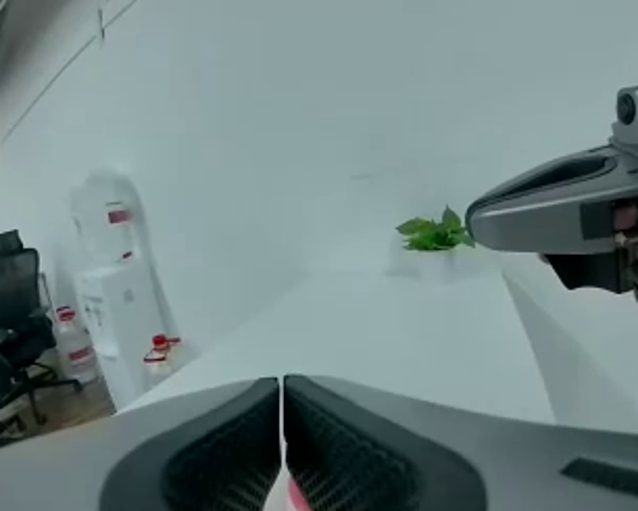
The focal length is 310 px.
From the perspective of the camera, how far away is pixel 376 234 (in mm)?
970

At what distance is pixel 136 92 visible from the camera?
3.786 feet

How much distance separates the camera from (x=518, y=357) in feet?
1.52

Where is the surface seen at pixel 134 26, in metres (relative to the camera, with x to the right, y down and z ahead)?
(-0.816, -1.053, 1.068)

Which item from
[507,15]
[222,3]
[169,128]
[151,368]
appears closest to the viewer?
[507,15]

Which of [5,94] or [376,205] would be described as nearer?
[376,205]

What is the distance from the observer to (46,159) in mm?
1522

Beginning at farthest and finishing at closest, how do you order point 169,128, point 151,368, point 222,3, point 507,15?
point 151,368 → point 169,128 → point 222,3 → point 507,15

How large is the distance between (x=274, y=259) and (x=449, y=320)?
2.147 ft

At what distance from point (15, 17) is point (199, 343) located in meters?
2.86

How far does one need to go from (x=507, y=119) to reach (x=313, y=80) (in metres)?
0.58

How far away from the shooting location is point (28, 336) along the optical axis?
1469 mm

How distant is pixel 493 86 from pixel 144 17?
4.619ft

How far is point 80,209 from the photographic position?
1.20m

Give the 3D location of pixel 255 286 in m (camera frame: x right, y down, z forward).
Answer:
(-0.240, 0.122, 1.182)

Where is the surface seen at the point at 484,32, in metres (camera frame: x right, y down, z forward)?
(0.480, -0.600, 0.718)

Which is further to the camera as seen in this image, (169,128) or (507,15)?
(169,128)

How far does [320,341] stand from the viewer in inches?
26.86

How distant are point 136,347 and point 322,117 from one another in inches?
51.82

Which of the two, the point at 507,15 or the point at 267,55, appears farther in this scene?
the point at 267,55

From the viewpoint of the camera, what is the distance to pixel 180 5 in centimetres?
97.6

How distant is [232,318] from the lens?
1263mm

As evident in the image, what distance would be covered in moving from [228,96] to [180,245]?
0.65 m
